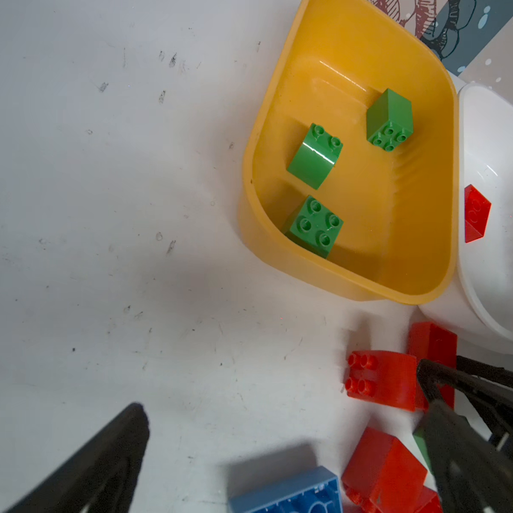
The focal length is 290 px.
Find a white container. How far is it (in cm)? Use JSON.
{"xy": [506, 303], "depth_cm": 31.1}
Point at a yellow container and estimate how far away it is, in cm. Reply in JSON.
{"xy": [350, 54], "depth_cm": 29.0}
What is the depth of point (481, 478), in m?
0.069
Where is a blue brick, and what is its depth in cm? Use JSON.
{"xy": [307, 492], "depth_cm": 17.2}
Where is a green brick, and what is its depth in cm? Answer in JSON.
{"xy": [390, 125], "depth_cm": 27.5}
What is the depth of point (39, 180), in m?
0.180
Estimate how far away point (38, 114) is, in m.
0.190
